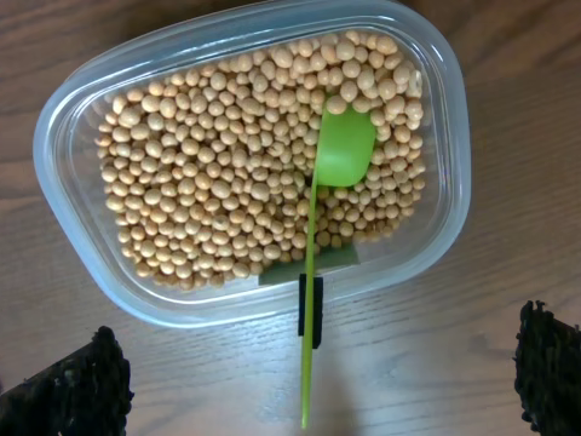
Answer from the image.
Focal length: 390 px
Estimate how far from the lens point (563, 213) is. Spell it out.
Twenty-four centimetres

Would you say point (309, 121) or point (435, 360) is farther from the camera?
Point (435, 360)

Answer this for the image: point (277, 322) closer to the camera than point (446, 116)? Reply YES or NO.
NO

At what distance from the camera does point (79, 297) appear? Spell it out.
Twenty-six centimetres

